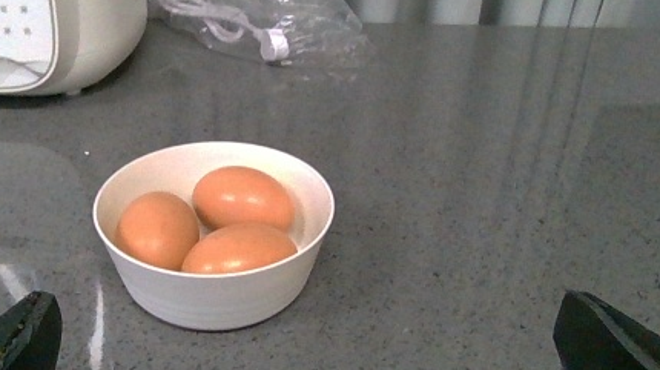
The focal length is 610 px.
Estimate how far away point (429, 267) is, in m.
0.334
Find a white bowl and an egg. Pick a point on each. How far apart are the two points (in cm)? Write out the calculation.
White bowl: at (189, 301), depth ≈ 27.1 cm
Egg: at (158, 232), depth ≈ 29.5 cm
Difference in the image plane ≈ 3.3 cm
Depth difference = 29.5 − 27.1 = 2.4 cm
Straight-line distance = √(difference in the image plane² + depth difference²) = √(3.3² + 2.4²) = 4.1 cm
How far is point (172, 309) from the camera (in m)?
0.279
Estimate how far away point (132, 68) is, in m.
0.593
